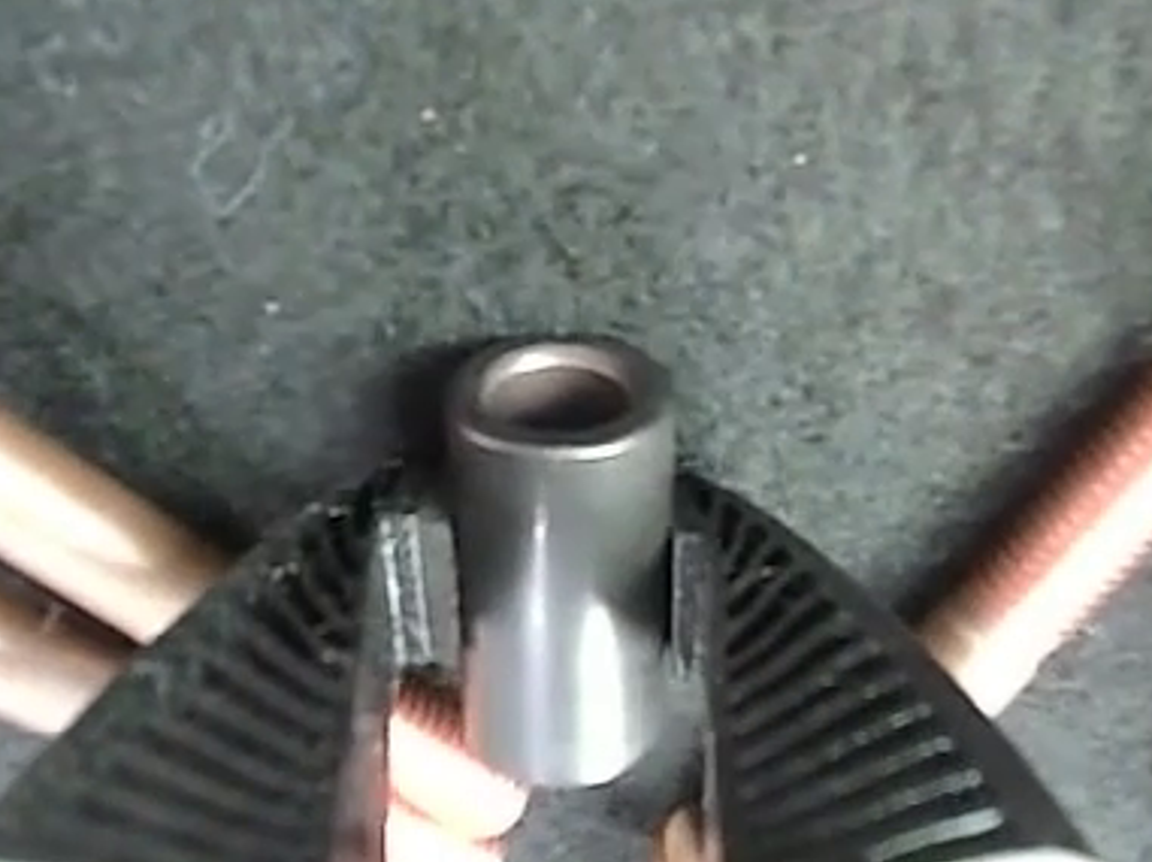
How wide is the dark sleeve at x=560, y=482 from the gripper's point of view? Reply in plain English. The true width of the dark sleeve at x=560, y=482 is 1.8 centimeters.
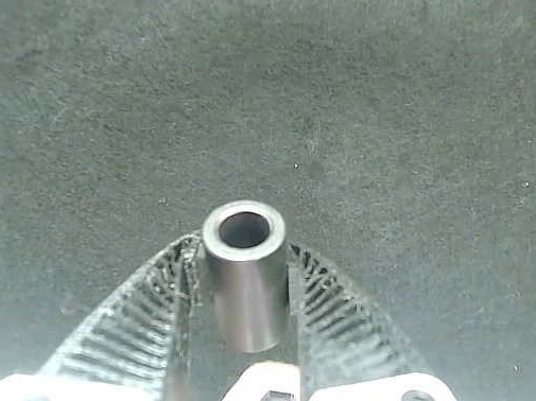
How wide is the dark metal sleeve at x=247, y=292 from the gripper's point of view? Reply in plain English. The true width of the dark metal sleeve at x=247, y=292 is 1.9 centimeters.
